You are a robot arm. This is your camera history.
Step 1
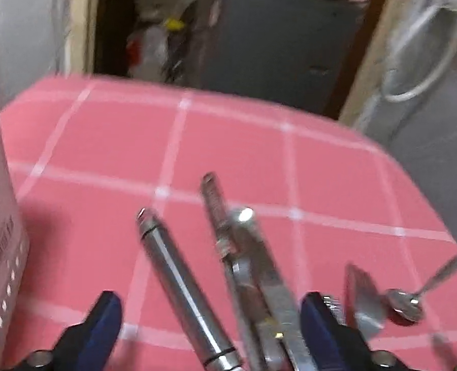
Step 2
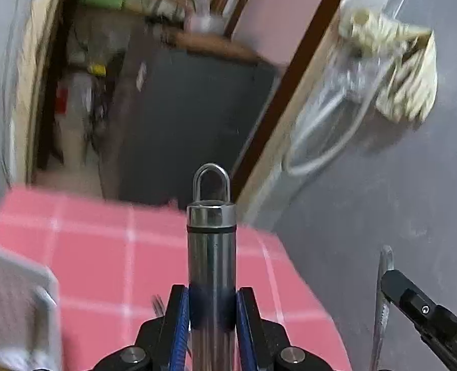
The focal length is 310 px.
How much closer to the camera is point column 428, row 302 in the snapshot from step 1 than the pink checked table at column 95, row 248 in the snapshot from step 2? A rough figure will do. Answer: 17 cm
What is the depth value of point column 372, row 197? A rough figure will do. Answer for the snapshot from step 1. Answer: approximately 27 cm
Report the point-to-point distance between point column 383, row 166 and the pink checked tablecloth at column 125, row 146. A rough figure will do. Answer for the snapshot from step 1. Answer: approximately 26 cm
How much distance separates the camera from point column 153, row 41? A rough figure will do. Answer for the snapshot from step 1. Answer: approximately 141 cm
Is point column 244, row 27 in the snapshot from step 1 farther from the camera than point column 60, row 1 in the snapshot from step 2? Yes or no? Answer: yes
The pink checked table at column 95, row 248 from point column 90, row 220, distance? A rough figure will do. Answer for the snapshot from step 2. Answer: approximately 5 cm
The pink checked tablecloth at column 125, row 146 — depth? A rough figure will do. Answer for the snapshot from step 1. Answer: approximately 25 cm
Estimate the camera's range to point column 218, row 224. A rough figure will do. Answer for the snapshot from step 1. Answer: approximately 21 cm
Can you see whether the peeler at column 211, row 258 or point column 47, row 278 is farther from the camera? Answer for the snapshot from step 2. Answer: point column 47, row 278
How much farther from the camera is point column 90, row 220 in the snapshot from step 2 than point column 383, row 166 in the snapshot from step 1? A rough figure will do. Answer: 8 cm
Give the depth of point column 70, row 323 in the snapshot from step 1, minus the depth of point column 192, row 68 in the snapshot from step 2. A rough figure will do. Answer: -91 cm
